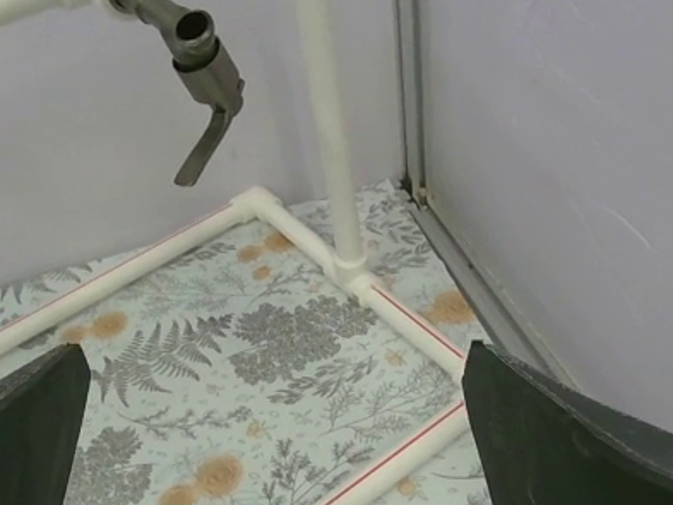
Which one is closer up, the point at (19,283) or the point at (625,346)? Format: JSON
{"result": "point at (625,346)"}
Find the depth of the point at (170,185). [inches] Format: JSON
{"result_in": 30.6}
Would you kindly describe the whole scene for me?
White plastic pipes, some marked with a red line, form a frame over a surface printed with grey ferns and orange flowers. A metal fitting with a lever-like handle is attached near the top left, and plain pale walls stand behind and to the right.
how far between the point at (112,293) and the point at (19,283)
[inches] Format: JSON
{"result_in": 5.2}
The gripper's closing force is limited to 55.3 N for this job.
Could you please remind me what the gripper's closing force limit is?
The gripper's closing force limit is 55.3 N.
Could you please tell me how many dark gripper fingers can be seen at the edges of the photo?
Two gripper fingers
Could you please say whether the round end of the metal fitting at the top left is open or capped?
The round end of the metal fitting is open.
